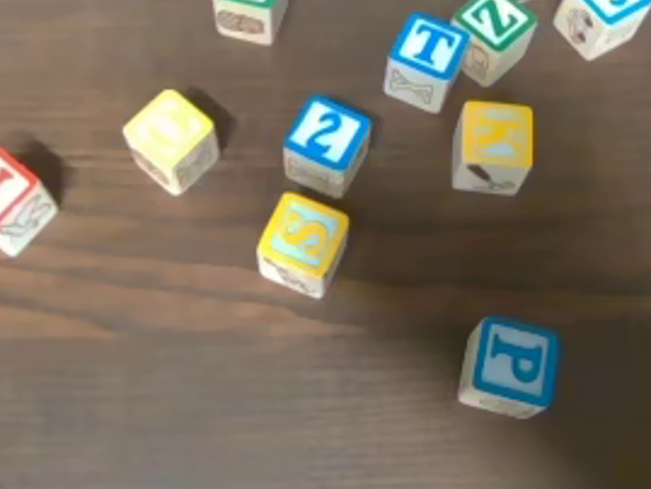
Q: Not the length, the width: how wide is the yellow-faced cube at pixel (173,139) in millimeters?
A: 38 millimetres.
